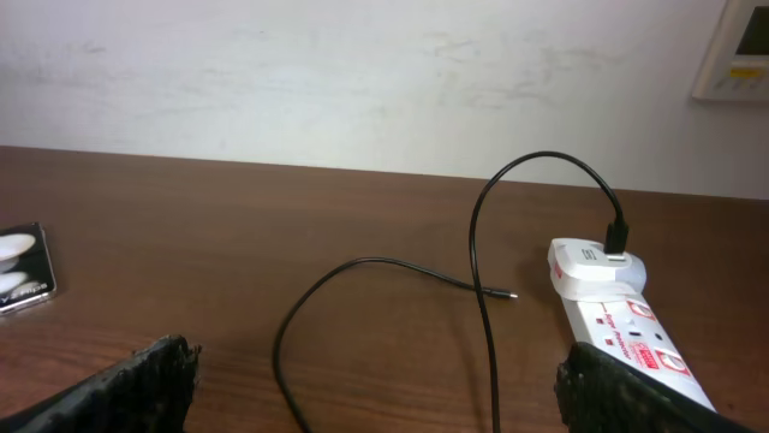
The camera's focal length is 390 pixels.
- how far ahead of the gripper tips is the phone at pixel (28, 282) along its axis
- I'd say 23.6 cm.
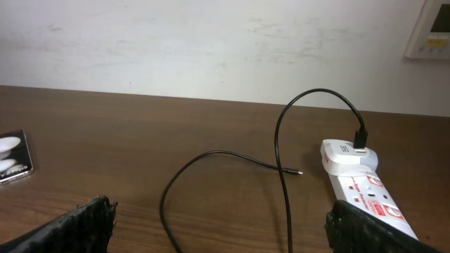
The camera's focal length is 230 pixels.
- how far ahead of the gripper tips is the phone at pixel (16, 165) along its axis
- I'd say 23.5 cm.
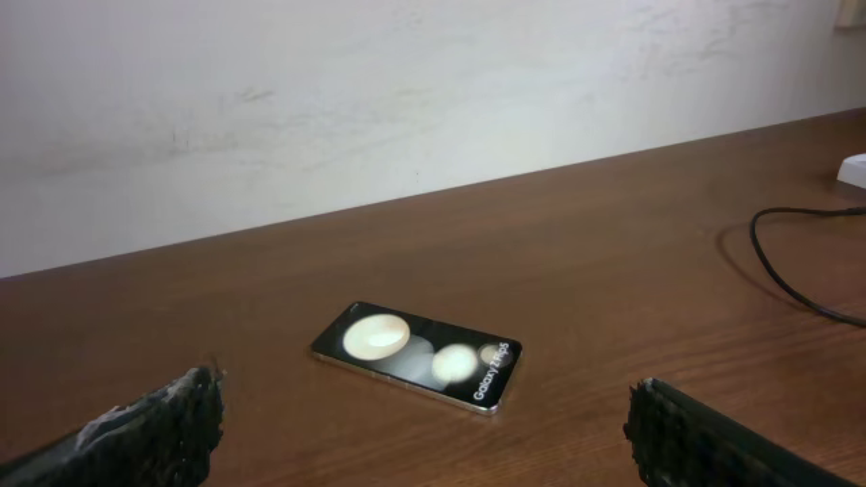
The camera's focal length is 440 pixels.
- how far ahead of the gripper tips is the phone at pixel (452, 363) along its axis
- I'd say 19.0 cm.
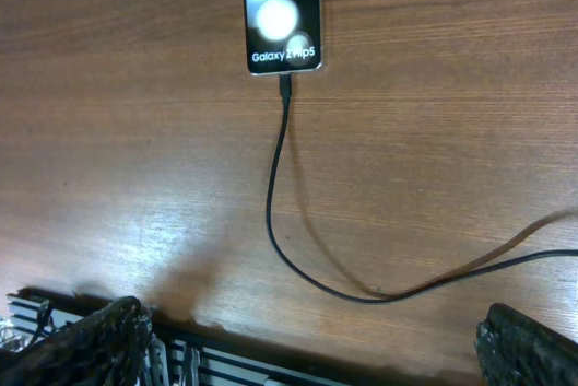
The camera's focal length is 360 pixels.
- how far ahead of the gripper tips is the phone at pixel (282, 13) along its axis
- I'd say 25.8 cm.
